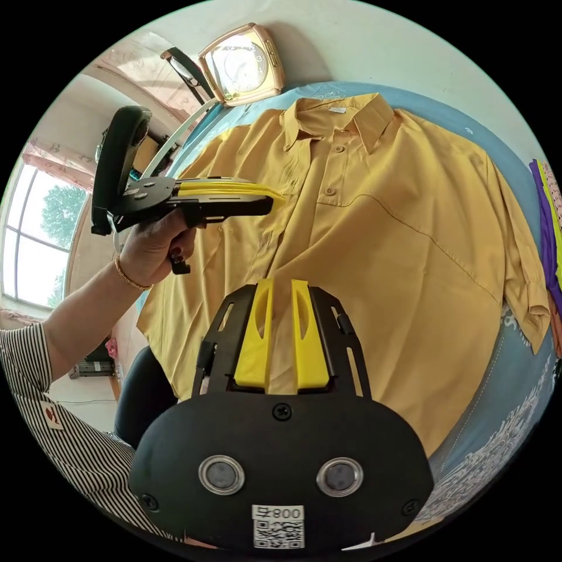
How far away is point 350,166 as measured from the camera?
17.8 cm

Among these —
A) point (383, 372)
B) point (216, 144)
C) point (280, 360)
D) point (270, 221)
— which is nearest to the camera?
point (383, 372)

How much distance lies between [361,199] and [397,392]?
20.6 centimetres

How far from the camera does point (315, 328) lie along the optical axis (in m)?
0.083

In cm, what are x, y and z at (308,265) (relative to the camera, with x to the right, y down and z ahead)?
(3.2, -2.2, 18.0)

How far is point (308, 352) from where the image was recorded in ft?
0.233

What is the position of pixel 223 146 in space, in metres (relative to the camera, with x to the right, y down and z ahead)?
(-0.124, -0.307, 0.273)

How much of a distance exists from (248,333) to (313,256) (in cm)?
12.6

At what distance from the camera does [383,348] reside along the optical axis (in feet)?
0.441

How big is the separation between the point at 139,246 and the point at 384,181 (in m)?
0.267

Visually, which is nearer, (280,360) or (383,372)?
(383,372)

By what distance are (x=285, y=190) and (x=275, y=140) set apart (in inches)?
6.10

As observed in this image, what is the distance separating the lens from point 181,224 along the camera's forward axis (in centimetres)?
11.4

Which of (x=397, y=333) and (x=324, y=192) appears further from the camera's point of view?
(x=324, y=192)

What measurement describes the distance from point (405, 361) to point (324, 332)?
120 millimetres

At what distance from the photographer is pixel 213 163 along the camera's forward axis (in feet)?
0.872

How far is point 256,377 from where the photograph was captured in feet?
0.197

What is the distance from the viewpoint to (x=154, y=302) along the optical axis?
30.2 cm

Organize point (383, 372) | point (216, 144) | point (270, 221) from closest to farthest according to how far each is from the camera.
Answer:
point (383, 372), point (270, 221), point (216, 144)

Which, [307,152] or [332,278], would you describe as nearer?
[332,278]

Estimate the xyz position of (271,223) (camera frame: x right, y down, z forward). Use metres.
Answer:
(-0.012, -0.084, 0.215)

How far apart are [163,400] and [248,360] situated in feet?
1.268

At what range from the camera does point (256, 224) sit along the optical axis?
22.6 cm
